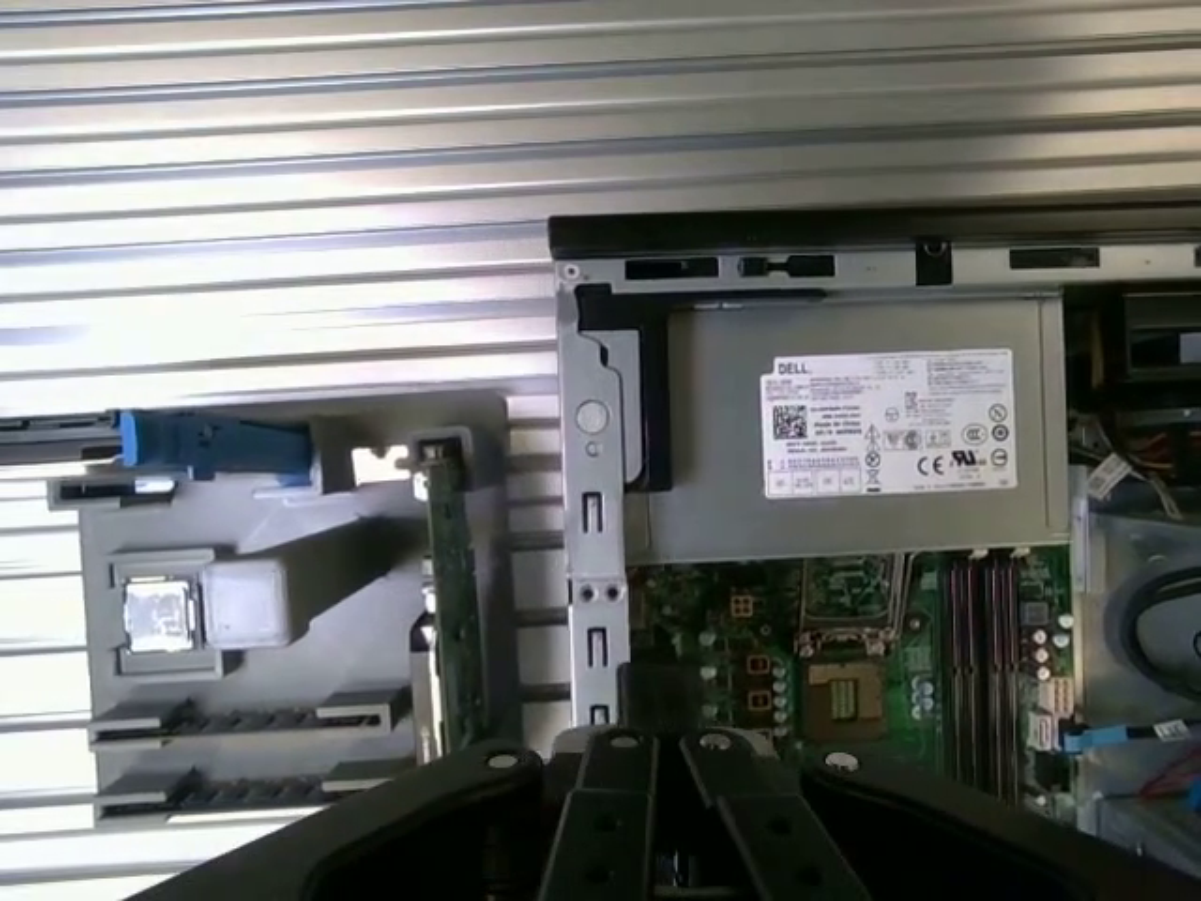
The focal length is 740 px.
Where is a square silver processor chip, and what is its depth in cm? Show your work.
Location: (160, 605)
Edge pixels: (160, 580), (160, 650)
Apparent size = 650 - 580 = 70 px
Real size ≈ 3.4 cm
Distance from the camera = focal length · real size / apparent size = 740 · 3.4 / 70 = 35.9 cm
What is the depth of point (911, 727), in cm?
37.0
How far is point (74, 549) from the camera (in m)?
0.378
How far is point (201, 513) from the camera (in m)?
0.371
